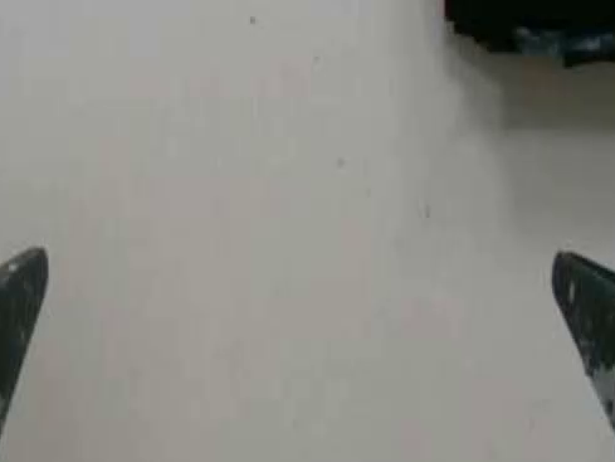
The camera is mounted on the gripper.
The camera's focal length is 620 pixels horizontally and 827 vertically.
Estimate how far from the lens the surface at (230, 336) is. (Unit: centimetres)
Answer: Roughly 59.1 cm from the viewpoint.
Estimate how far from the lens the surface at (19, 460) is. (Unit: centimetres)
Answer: Roughly 63.2 cm from the viewpoint.
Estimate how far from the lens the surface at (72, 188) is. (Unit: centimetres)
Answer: Roughly 55.4 cm from the viewpoint.
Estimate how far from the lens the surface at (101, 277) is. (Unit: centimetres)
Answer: Roughly 57.6 cm from the viewpoint.
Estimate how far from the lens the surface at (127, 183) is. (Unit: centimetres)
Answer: Roughly 55.2 cm from the viewpoint.
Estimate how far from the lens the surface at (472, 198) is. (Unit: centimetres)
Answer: Roughly 55.5 cm from the viewpoint.
